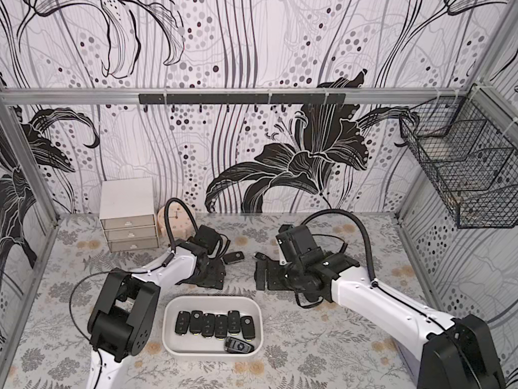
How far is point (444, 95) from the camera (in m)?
0.934
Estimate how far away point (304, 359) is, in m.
0.919
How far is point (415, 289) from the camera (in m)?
1.045
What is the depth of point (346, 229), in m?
1.191
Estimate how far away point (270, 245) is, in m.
1.158
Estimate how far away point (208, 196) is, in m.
1.222
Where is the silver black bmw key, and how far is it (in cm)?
(232, 343), 92.6 cm
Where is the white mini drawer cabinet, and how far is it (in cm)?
(126, 205), 105.3 cm
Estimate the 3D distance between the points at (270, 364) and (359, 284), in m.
0.404
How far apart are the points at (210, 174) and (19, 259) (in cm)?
62.6
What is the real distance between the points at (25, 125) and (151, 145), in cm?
34.2
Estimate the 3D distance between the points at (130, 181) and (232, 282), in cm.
45.0
